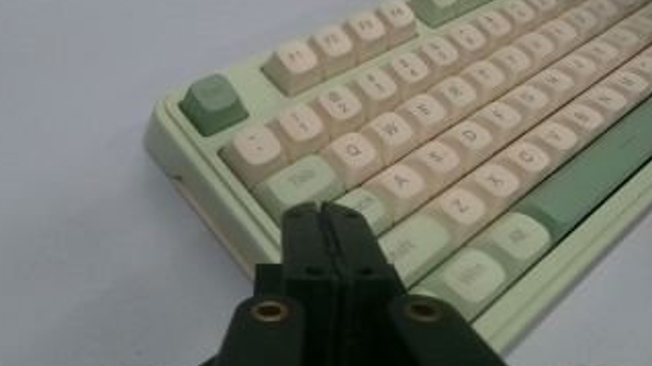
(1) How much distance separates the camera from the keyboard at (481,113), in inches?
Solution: about 6.8 in
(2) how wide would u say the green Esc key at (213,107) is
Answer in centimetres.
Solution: about 1.8 cm
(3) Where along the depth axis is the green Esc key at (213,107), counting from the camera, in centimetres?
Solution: about 15.5 cm
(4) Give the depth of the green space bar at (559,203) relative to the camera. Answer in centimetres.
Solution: about 15.0 cm
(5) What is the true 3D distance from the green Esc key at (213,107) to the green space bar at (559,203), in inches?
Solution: about 4.8 in
